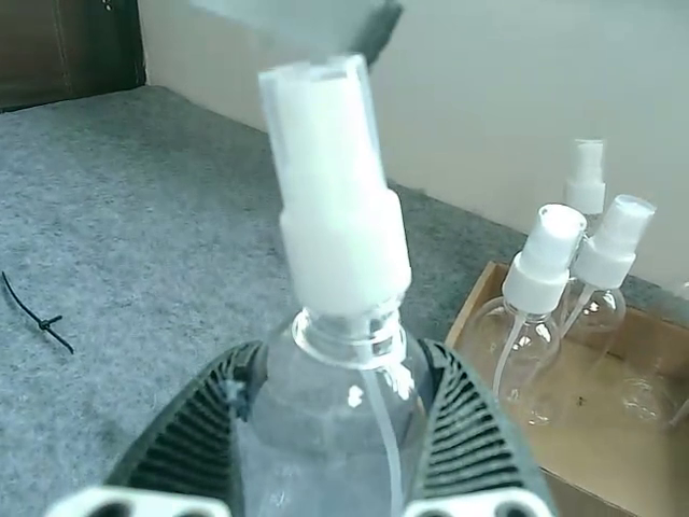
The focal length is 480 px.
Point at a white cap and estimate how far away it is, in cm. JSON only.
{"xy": [536, 279], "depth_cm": 19.2}
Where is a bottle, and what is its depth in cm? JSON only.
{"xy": [331, 431], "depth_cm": 9.9}
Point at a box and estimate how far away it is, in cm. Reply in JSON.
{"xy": [610, 463], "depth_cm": 26.9}
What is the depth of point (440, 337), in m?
0.34
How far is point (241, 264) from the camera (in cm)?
38.4
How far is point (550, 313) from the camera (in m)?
0.20
